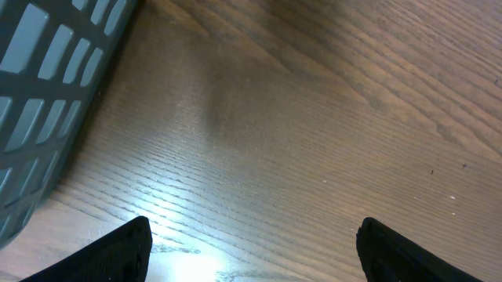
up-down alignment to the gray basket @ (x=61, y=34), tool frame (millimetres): 66 up
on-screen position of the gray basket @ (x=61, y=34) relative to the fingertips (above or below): above
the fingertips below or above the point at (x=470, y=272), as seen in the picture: above
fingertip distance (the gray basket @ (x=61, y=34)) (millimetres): 120
